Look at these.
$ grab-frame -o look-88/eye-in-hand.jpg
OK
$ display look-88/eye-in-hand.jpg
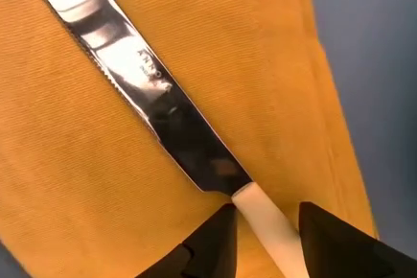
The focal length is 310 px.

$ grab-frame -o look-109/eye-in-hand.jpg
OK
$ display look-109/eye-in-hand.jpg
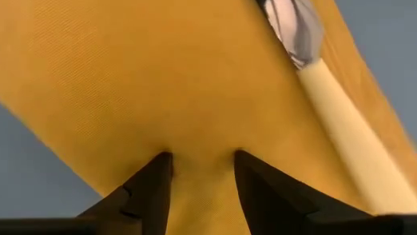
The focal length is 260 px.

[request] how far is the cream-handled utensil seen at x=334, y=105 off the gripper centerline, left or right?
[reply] 2 in to the right
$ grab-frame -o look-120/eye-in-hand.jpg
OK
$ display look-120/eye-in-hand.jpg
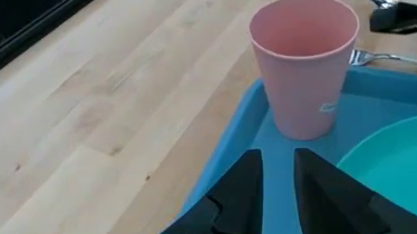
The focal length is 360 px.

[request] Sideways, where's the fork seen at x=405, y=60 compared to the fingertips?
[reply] 6 in to the right
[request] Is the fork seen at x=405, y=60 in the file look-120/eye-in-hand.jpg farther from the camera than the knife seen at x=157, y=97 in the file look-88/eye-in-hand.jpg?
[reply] Yep
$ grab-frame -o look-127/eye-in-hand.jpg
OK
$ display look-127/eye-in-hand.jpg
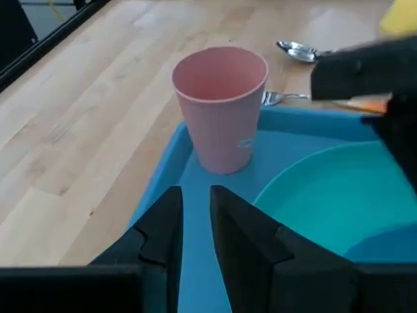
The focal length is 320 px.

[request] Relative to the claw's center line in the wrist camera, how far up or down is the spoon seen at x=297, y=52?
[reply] 1 in up
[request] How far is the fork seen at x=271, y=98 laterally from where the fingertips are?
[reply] 5 in to the right
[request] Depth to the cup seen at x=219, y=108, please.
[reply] 10 in
